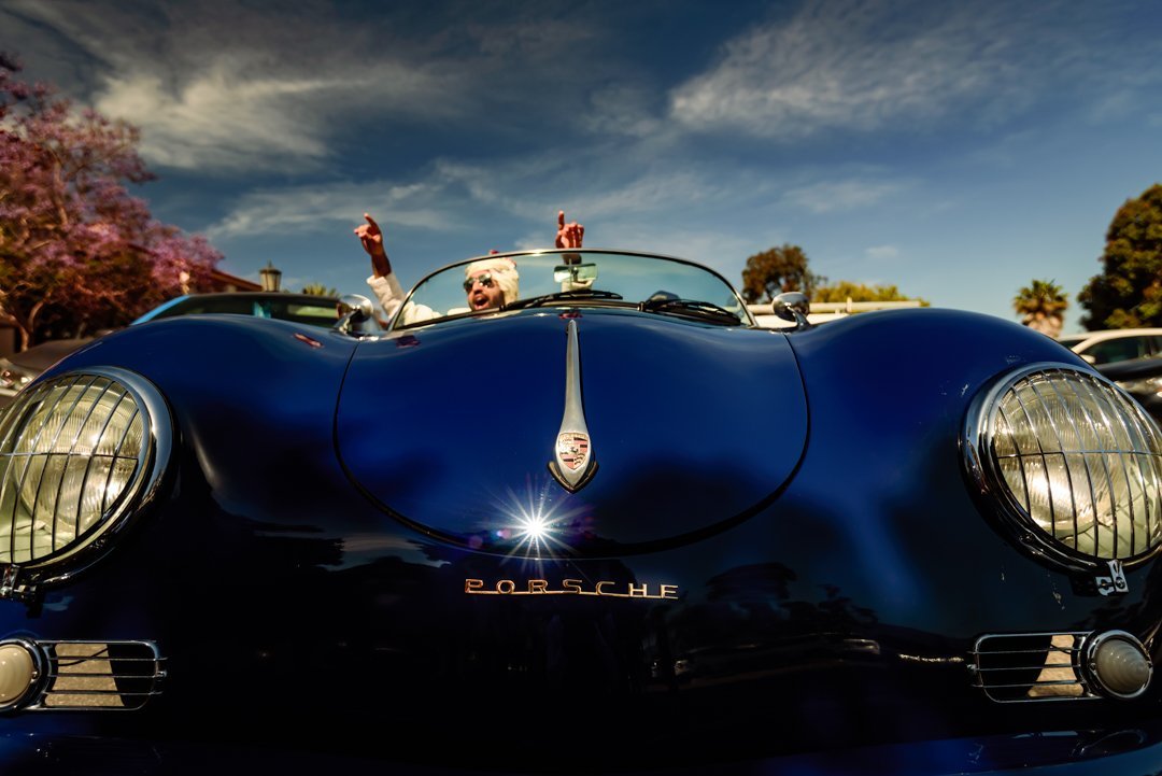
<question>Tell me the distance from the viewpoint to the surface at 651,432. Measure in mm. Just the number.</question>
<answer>1572</answer>
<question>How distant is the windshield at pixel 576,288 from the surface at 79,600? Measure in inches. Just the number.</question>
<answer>59.9</answer>
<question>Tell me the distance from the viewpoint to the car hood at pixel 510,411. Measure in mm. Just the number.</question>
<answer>1601</answer>
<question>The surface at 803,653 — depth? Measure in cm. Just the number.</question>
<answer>141.8</answer>
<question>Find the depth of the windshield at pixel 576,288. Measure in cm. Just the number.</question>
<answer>267.1</answer>
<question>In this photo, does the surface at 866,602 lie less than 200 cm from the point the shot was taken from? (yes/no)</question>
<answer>yes</answer>
